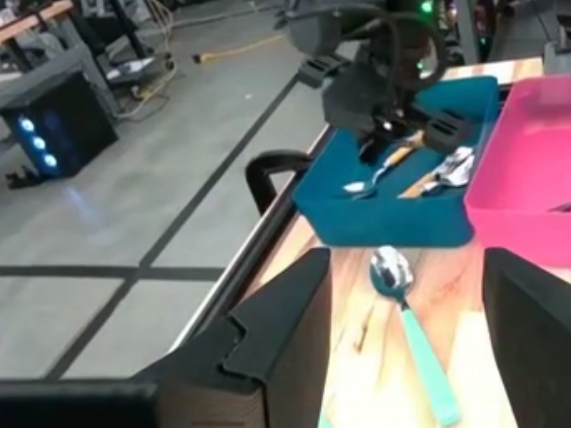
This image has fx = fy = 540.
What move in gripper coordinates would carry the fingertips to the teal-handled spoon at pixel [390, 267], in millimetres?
Shift 20 millimetres to the right, 193 millimetres down and 346 millimetres forward.
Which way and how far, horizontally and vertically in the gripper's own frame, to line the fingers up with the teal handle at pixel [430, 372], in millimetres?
The in-plane displacement from the gripper axis to the teal handle at pixel [430, 372] amounts to 45 millimetres to the right and 223 millimetres down.
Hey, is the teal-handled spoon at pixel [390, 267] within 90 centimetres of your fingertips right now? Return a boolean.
True
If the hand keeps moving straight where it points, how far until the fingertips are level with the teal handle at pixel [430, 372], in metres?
0.24 metres in the pointing direction.
